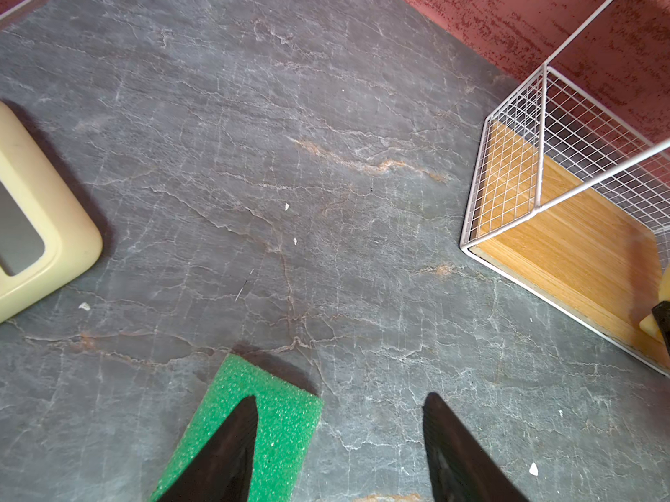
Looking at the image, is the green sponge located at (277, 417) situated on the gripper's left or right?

Left

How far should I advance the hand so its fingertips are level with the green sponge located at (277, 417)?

4.8 centimetres

